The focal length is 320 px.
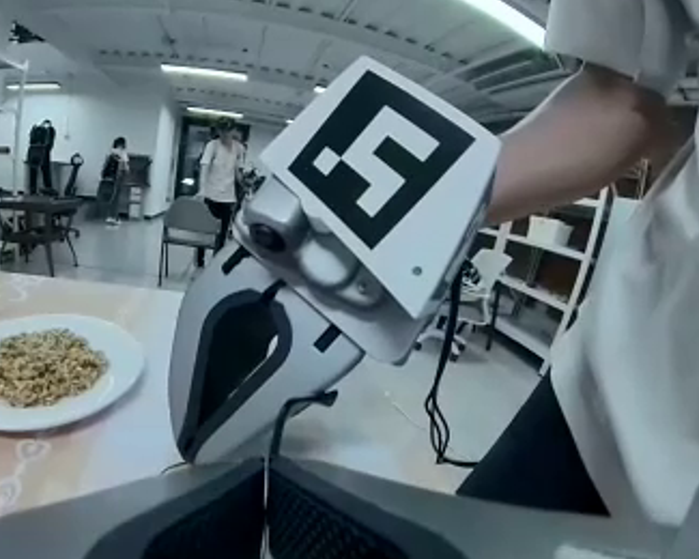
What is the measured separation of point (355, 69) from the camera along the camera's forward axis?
0.392 ft

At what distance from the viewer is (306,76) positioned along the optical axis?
4546 millimetres

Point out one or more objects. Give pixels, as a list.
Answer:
- glasses (261, 542)

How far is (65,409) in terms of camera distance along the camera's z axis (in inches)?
5.19

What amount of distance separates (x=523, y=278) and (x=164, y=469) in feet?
12.222

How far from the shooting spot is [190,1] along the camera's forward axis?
2.454 m

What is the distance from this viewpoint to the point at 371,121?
11.6 centimetres

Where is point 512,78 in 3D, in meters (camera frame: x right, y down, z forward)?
(2.000, -2.311, 3.480)

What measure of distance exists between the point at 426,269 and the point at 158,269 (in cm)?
332.5

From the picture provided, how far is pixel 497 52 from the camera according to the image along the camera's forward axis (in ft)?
10.468

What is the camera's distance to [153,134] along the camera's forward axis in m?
4.077

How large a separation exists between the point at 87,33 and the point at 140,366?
4.898 meters

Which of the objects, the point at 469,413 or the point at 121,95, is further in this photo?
the point at 121,95

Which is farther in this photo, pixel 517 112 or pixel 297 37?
pixel 517 112

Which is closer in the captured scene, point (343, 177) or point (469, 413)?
point (343, 177)

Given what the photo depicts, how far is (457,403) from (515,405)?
485 mm

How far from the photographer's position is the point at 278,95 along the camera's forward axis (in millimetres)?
4714

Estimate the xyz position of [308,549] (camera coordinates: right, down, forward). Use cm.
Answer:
(-0.7, 7.3, 7.2)
